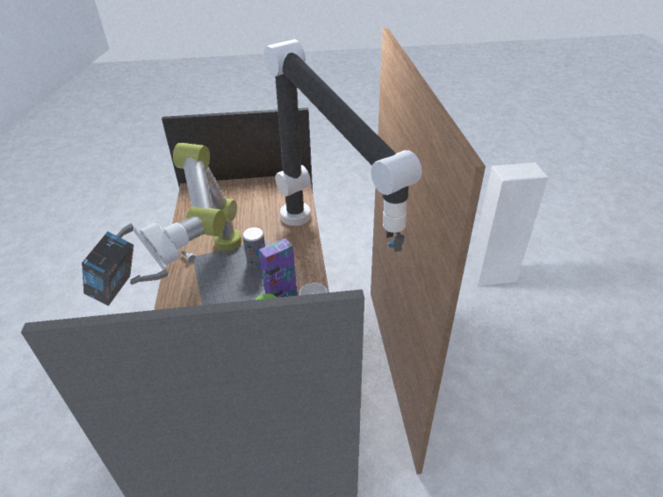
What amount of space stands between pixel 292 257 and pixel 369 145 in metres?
0.400

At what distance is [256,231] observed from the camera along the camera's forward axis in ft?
5.101

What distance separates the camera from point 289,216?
1761 mm

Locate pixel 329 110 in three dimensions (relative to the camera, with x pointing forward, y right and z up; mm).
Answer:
(1290, -5, 362)

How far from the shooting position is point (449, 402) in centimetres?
207.5

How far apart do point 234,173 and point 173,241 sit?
87.0 centimetres

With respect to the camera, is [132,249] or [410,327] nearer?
[132,249]

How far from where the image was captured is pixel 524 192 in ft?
7.346

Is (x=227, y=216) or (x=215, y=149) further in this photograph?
(x=215, y=149)

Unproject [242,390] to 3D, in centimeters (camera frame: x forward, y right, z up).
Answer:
(94.3, -16.8, -26.9)

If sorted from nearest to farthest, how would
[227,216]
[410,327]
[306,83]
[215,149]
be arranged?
[306,83] → [227,216] → [410,327] → [215,149]

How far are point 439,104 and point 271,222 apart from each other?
31.01 inches

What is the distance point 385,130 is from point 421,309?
70.6cm

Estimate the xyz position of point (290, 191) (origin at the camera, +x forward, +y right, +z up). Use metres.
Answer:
(1.680, -0.140, 0.193)

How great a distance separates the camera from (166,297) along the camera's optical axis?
1512mm

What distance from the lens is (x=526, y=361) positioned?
2228mm

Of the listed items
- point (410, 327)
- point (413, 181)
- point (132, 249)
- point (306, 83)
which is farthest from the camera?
point (410, 327)

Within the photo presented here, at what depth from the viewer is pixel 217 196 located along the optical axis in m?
1.515

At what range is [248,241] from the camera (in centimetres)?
152.6

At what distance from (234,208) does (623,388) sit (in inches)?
70.96

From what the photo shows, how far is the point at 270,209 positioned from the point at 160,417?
3.327 feet

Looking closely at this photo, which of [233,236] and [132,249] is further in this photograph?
[233,236]

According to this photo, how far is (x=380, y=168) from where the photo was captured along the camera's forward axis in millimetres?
1168
